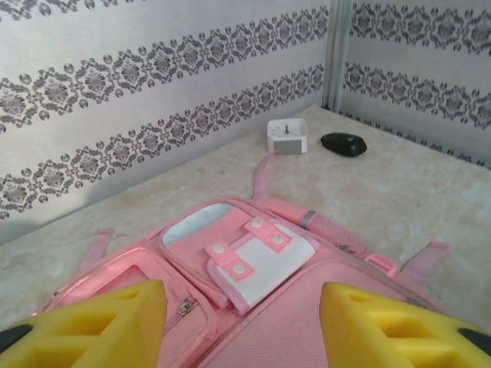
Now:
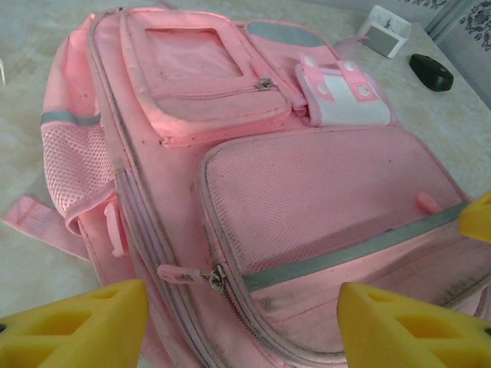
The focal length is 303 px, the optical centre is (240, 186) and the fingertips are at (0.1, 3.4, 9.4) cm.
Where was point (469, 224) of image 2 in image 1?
out of view
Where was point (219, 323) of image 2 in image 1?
out of view
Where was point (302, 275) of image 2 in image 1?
out of view
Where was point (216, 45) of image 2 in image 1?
[141, 276]
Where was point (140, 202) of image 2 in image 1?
out of view
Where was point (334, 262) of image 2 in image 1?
out of view
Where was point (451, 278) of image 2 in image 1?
out of view
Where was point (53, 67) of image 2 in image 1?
out of view
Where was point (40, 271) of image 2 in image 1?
out of view
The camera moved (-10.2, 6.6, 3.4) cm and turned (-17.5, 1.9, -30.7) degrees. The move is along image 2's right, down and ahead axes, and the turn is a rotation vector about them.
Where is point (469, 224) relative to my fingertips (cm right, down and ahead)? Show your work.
Match in image 1: out of view, so can't triangulate
Depth by eye ~ 15.5 cm
Right of the camera ~ 11.9 cm
Down from the camera ~ 2.0 cm
Offset = (right, down, depth) - fingertips = (11.9, 2.0, 15.5) - (0.1, 3.4, 9.4) = (11.8, -1.4, 6.1) cm
Between the fingers? no
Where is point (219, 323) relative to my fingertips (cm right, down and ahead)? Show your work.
Match in image 1: out of view, so can't triangulate
Depth by eye ~ 16.8 cm
Right of the camera = (x - centre x) * depth / focal length = (219 - 240) * 16.8 / 303 = -1.2 cm
Down from the camera = (y - centre y) * depth / focal length = (323 - 186) * 16.8 / 303 = 7.6 cm
Offset = (right, down, depth) - fingertips = (-1.2, 7.6, 16.8) - (0.1, 3.4, 9.4) = (-1.3, 4.2, 7.4) cm
Between the fingers? no
